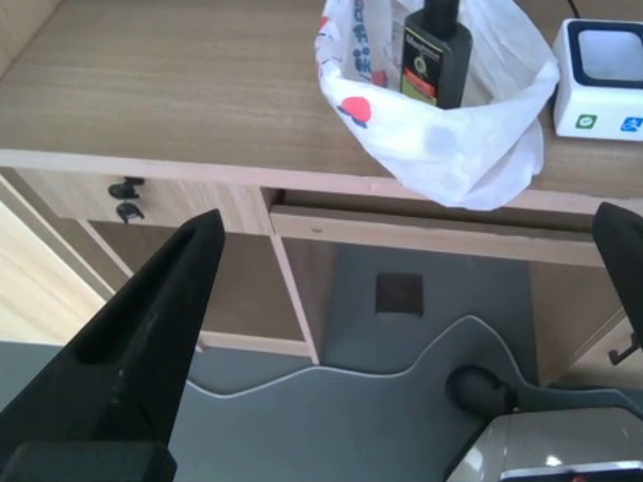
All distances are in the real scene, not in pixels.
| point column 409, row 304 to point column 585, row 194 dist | 28.9 in |
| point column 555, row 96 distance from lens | 19.1 in |
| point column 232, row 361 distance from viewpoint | 43.4 in |
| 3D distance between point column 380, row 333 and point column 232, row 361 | 13.6 in |
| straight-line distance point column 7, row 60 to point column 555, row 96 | 24.7 in |
